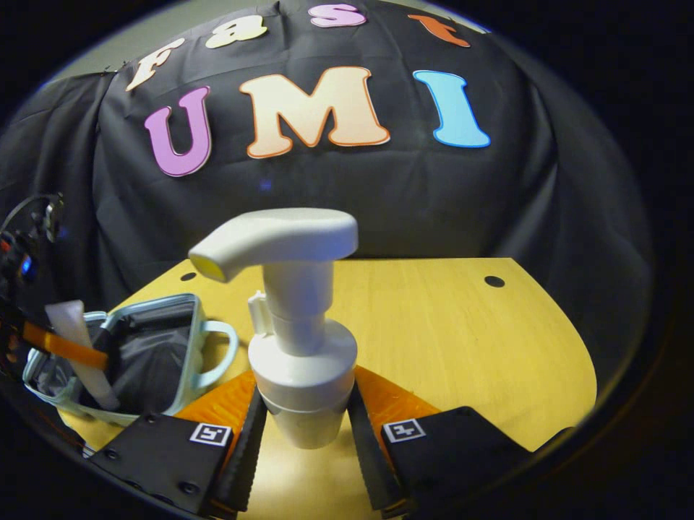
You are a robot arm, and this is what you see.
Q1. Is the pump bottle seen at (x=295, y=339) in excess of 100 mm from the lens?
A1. nope

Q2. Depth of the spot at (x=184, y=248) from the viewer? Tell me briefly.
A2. About 656 mm from the camera.

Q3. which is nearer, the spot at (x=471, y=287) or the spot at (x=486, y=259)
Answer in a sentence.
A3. It looks like the spot at (x=471, y=287) is nearer.

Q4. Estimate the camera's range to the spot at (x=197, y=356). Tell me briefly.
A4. Depth: 271 mm.

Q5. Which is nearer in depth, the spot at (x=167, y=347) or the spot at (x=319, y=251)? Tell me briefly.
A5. The spot at (x=319, y=251), by the look of it.

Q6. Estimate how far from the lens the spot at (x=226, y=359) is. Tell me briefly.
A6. Roughly 264 mm from the viewpoint.

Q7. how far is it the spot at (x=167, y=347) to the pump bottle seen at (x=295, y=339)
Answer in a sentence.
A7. It comes to 406 mm.

